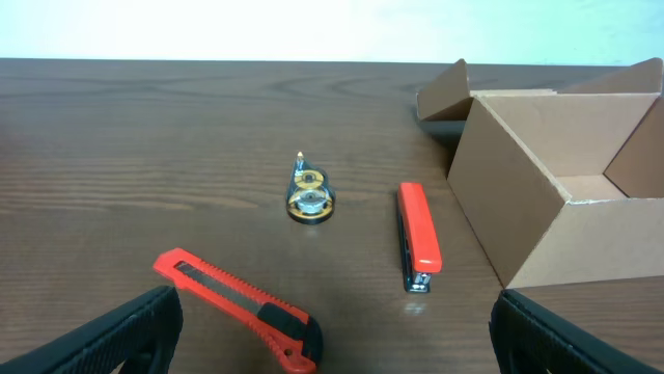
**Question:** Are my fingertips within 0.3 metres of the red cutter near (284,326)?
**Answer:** Yes.

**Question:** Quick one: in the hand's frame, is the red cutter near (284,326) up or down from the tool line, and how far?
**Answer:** Down: 0.110 metres.

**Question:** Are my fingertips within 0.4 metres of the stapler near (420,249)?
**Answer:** Yes.

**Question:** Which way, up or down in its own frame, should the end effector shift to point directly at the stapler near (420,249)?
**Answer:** Down.

